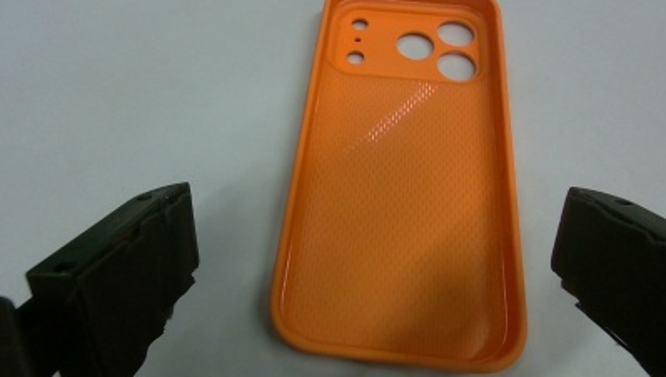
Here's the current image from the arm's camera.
The orange phone case at <404, 211> is at a depth of 12.6 centimetres.
The camera sees pixel <434, 226> at a depth of 12.4 centimetres.
From the lens, pixel <418, 264> is about 11.9 centimetres away.
Of pixel <74, 80> and pixel <264, 264>, the shallower in depth is pixel <264, 264>.
The estimated depth of pixel <456, 52> from the camera is 15.7 centimetres.
Pixel <284, 160> has a depth from the camera of 13.7 centimetres.
The depth of pixel <219, 54> is 16.1 centimetres.
Taking depth into account, the orange phone case at <404, 211> and pixel <74, 80> are 14.9 centimetres apart.
